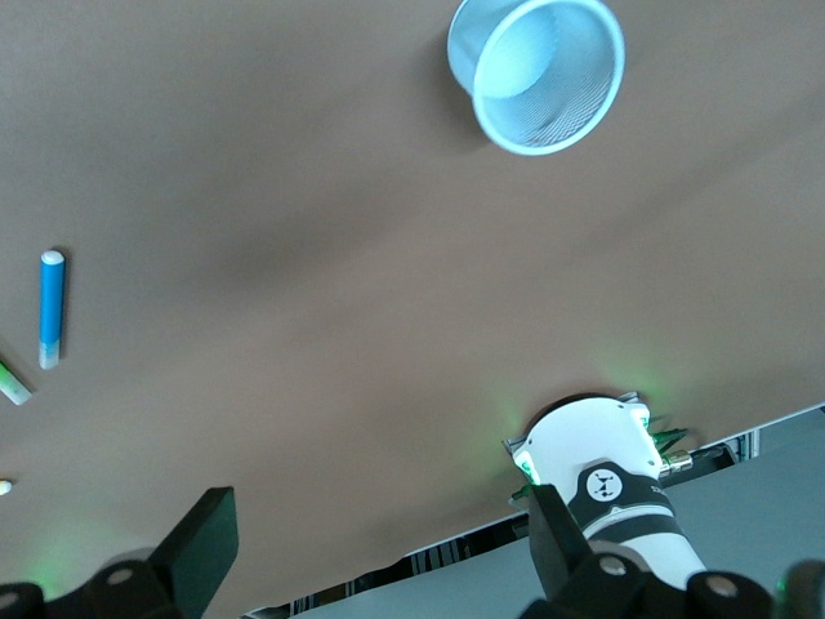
fingertips—the blue cup seen at (538, 74) distance in cm?
approximately 32.9 centimeters
